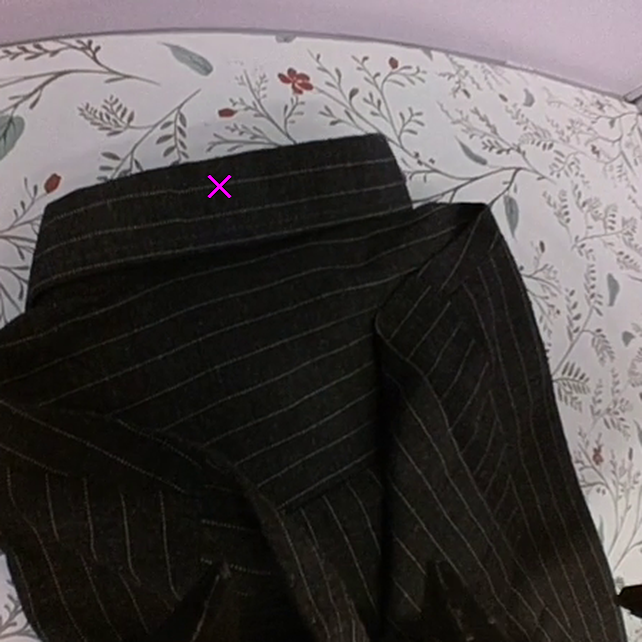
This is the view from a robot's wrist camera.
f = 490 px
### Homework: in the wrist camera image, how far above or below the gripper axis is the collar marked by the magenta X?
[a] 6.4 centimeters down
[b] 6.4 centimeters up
b

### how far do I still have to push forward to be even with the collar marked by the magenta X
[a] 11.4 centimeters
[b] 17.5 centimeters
a

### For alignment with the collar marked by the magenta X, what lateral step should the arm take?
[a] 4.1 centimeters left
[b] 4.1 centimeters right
a

